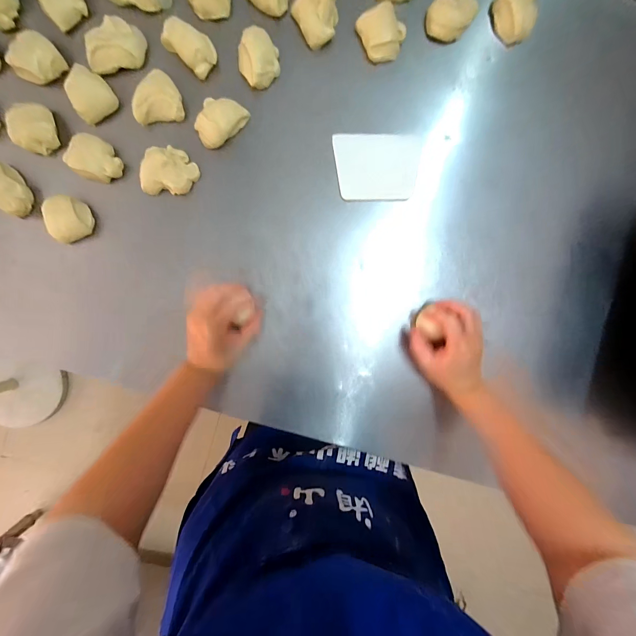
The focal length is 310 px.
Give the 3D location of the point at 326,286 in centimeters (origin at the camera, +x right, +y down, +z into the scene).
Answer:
(1.4, -5.0, 48.5)

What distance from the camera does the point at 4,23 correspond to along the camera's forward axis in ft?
1.382

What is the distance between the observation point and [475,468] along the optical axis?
0.495 m

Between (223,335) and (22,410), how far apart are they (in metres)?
1.337

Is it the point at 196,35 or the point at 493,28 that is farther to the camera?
the point at 493,28

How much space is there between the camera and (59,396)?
127.0 centimetres

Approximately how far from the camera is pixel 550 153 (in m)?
0.503

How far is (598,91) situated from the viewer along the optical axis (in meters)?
0.487

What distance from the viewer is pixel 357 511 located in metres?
0.421

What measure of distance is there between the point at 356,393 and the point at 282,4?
1.917ft

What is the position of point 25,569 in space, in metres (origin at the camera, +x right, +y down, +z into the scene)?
(-0.204, 0.176, 0.218)

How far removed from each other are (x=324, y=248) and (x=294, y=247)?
0.046m

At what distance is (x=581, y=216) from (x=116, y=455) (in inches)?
28.85

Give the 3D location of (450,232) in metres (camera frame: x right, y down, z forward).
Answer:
(0.207, -0.133, 0.487)

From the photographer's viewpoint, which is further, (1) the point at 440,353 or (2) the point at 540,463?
(1) the point at 440,353

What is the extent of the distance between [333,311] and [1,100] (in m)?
0.575

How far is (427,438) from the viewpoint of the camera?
0.523 m

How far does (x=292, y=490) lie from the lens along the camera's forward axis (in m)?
0.448

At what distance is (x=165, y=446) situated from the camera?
376 millimetres

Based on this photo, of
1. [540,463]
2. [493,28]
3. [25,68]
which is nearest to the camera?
[540,463]

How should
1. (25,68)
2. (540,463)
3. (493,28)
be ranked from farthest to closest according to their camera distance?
(493,28) > (25,68) > (540,463)

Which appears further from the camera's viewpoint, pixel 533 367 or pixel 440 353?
pixel 533 367

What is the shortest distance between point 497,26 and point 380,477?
73.2 cm
